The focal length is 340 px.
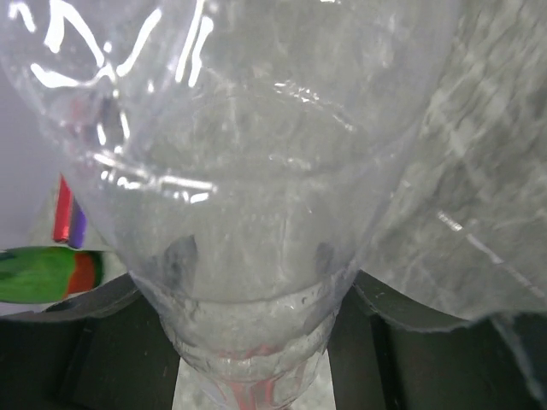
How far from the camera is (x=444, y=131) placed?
0.21 m

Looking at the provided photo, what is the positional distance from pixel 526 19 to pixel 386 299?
0.682 feet

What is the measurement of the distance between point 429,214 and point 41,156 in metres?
0.60

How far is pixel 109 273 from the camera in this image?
0.42 meters

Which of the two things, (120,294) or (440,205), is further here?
(440,205)

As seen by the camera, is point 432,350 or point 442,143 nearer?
point 432,350

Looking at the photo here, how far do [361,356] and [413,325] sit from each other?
2.3 cm

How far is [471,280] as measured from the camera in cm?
19.1

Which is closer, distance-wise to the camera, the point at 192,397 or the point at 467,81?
the point at 467,81

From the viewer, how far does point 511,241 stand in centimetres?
18.2

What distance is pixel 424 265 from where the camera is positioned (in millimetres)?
207

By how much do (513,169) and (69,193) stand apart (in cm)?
45.0

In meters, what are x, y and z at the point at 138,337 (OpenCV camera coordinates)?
(-0.033, 0.033, 0.083)

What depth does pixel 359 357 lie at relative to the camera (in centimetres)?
8.2

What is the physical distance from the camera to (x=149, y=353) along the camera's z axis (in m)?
0.09

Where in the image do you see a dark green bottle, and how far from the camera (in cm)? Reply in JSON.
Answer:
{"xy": [43, 275], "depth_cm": 38.1}

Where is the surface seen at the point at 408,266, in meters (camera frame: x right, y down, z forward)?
(0.087, 0.038, 0.212)

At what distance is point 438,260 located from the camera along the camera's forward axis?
203 mm
